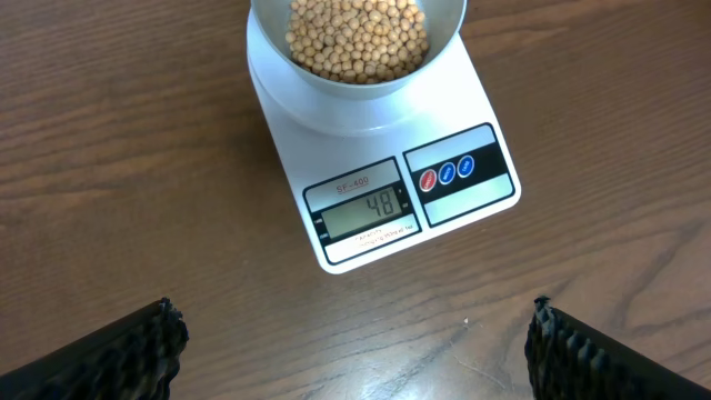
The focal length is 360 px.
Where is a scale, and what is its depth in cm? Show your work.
Position in the image: (398, 166)
Opposite edges: (278, 149), (477, 77)
Span in pixels = sqrt((477 - 278)^2 + (149 - 77)^2) = 212 px
True span ≈ 15.2 cm
Distance = focal length * true span / span in pixels = 360 * 15.2 / 212 = 25.8 cm
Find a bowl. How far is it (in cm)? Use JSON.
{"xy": [353, 92], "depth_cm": 20.1}
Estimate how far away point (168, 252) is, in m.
0.25
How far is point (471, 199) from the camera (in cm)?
25.7
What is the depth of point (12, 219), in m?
0.25
